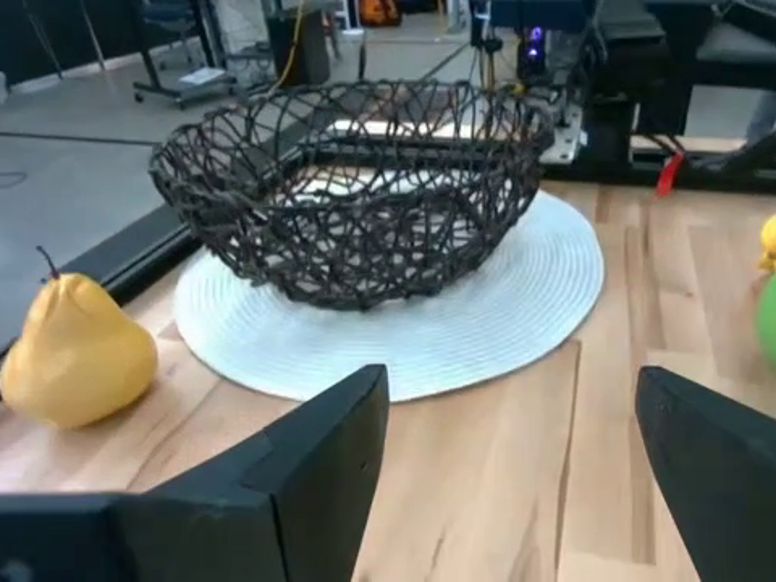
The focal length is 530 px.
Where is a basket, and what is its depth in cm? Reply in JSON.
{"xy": [377, 228], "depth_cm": 33.7}
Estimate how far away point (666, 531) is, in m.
0.255
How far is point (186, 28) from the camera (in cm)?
413.6
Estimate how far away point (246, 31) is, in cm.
416.1
